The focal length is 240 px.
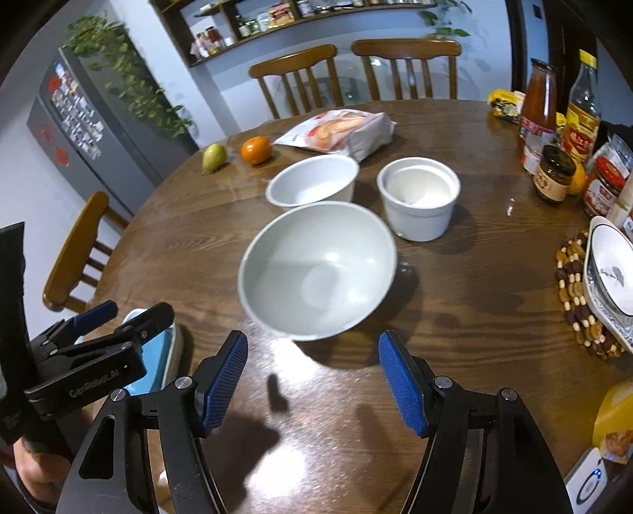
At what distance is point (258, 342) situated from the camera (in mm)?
244

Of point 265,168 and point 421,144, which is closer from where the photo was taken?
point 421,144

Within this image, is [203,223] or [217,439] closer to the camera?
[217,439]

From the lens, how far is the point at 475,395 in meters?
0.068

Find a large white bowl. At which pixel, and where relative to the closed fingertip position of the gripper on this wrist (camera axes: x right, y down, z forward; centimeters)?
(317, 269), offset (0.2, -3.8, 13.0)

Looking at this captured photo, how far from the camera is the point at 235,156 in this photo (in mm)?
509

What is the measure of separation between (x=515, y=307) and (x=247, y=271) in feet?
0.881

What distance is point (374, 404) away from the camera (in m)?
0.180

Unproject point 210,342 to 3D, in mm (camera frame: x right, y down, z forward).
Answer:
(-122, 84, 260)

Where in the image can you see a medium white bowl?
(311,182)

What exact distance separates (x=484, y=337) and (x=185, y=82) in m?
1.579

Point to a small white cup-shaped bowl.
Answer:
[419, 202]

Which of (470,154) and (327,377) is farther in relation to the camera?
(470,154)

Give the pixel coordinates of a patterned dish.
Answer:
(608, 269)

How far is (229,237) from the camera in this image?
1.138 ft

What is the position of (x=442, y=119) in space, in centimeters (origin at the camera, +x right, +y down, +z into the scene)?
(26.1, -30.8, 37.5)

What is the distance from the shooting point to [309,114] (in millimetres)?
522

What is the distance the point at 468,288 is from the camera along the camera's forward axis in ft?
0.676

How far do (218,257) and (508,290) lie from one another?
36.6cm

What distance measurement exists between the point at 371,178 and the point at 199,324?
307 mm

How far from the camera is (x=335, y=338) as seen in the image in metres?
0.223
